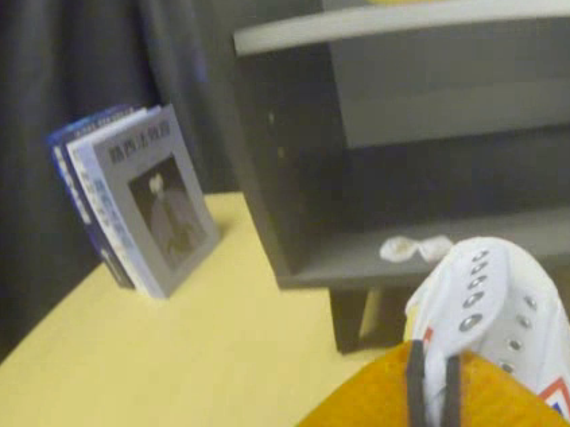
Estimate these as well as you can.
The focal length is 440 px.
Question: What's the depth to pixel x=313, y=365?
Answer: 41.6 centimeters

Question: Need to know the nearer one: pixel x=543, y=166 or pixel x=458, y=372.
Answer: Pixel x=458, y=372

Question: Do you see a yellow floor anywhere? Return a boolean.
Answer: True

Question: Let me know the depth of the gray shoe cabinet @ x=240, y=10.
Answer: 27.5 centimeters

